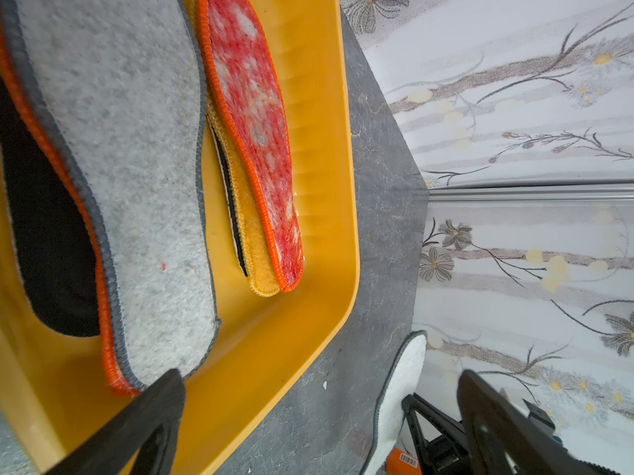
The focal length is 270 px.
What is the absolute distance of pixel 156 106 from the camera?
14.6cm

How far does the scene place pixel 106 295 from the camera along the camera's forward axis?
0.15 metres

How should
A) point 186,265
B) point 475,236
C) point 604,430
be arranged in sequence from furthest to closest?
point 475,236, point 604,430, point 186,265

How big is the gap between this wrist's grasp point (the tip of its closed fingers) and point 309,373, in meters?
0.28

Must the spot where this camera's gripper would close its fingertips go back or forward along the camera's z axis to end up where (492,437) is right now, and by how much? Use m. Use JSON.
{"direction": "back", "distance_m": 0.021}

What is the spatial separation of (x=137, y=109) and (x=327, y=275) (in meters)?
0.21

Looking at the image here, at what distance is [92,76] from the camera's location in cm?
12.6

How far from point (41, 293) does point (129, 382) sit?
63mm

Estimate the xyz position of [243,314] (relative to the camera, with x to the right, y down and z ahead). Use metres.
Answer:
(-0.067, 0.067, 0.248)

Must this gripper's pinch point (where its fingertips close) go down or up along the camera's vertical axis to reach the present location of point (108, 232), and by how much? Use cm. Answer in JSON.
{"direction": "up", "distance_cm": 5.2}

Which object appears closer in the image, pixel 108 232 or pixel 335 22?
pixel 108 232

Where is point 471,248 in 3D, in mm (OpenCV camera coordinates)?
(465, 32, 788)

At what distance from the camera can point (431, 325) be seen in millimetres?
796

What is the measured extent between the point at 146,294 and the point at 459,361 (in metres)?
0.82

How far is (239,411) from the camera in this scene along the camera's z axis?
0.18m

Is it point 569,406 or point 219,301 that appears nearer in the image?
point 219,301

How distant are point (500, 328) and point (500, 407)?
0.79m

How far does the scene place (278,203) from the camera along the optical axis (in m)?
0.23

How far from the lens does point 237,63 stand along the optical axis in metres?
0.20

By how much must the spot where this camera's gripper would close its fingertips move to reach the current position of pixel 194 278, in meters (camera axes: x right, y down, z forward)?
(-0.080, -0.025, 0.075)

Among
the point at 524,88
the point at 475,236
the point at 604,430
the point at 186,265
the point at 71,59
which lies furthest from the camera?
the point at 475,236

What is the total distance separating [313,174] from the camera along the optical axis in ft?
0.88

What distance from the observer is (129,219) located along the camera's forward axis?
0.454 ft

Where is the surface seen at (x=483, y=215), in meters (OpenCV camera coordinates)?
(0.506, -0.061, 0.792)

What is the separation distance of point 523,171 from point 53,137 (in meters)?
0.89

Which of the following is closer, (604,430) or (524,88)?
(524,88)

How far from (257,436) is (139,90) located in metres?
0.30
